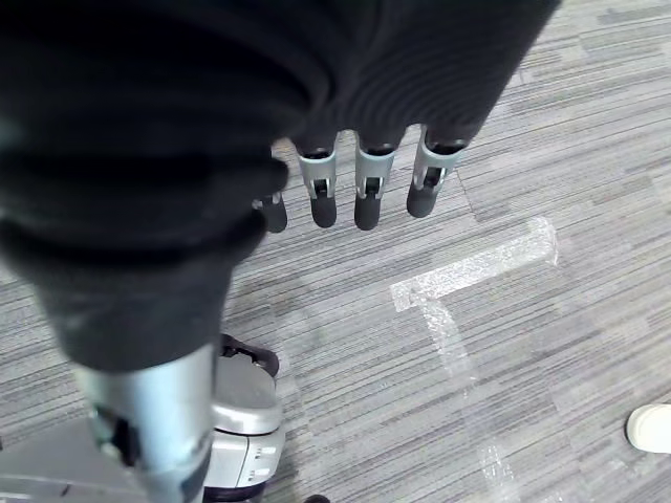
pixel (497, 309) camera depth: 58.2 cm
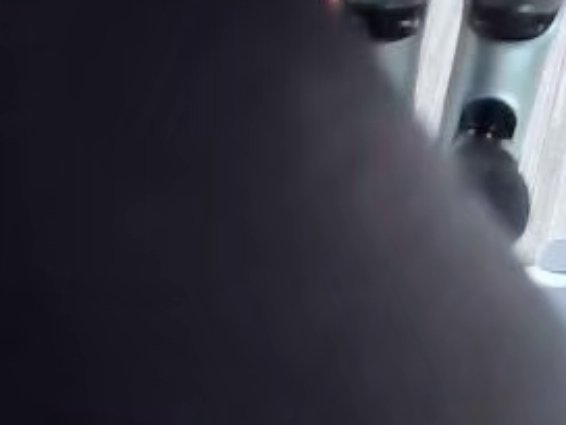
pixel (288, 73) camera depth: 6.8 cm
